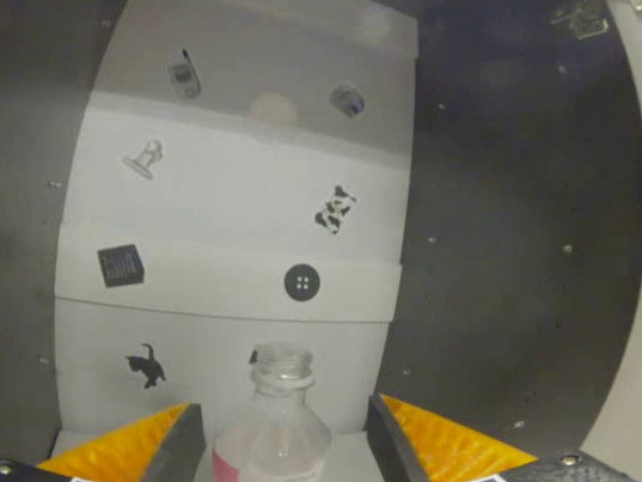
### The bottle at (267, 479) and pixel (178, 329): which one is nearer to the camera?
A) pixel (178, 329) B) the bottle at (267, 479)
B

### Estimate how far from the lens pixel (151, 286) is.
A) 7 inches B) 13 inches C) 2 inches D) 4 inches
B

### Find the difference in distance from the camera, pixel (427, 241) versus pixel (145, 220).
A) 3 inches B) 7 inches C) 16 inches D) 2 inches
A

### How far does pixel (413, 141) lie from the point of view of this shot?
A) 59 inches B) 10 inches C) 33 inches D) 18 inches
D

### Identify whichever of pixel (127, 111) and pixel (476, 457) lies farther from the camera.
A) pixel (476, 457) B) pixel (127, 111)
B

### Report the point-to-point distance between pixel (127, 111) and the bottle at (267, 479).
A) 22 inches B) 14 inches
B

